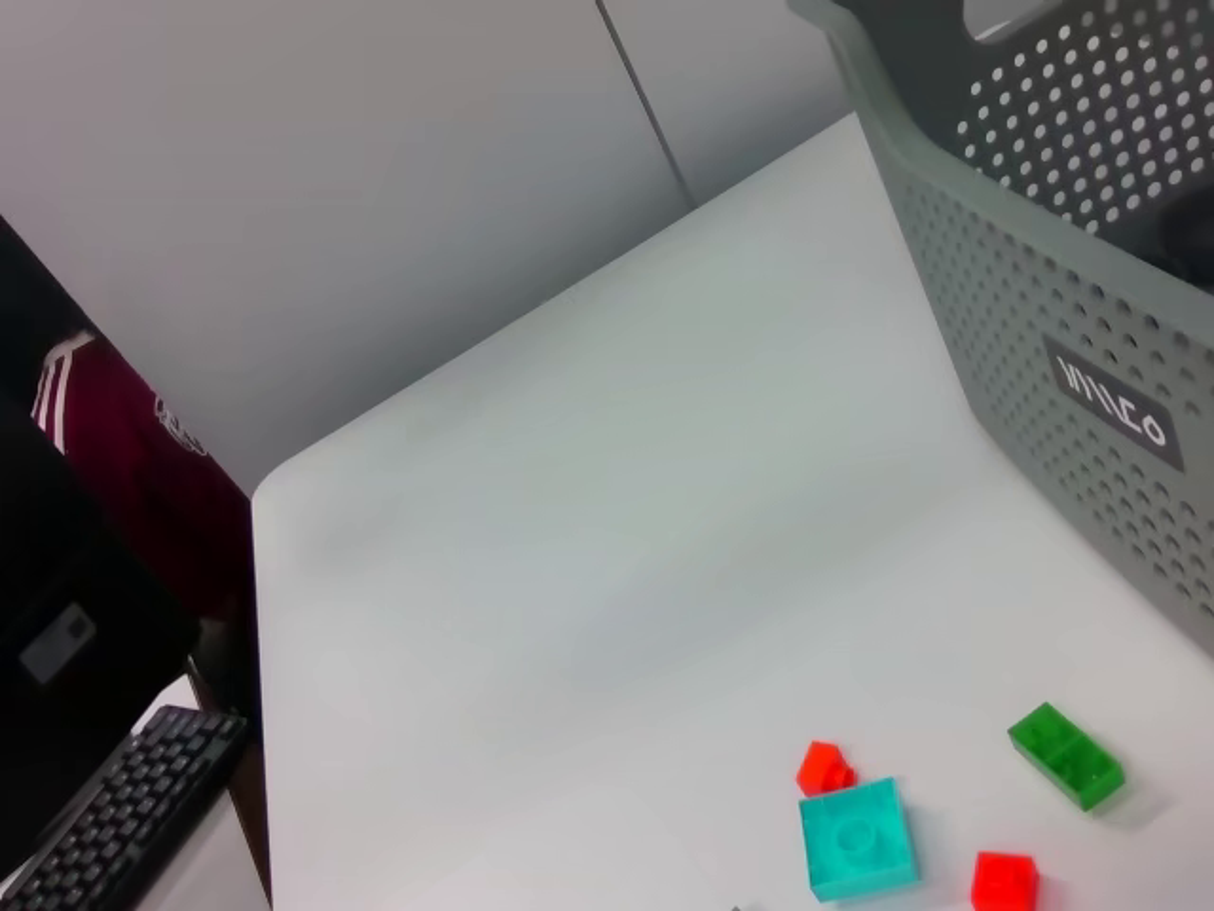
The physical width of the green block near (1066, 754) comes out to 0.7 in.
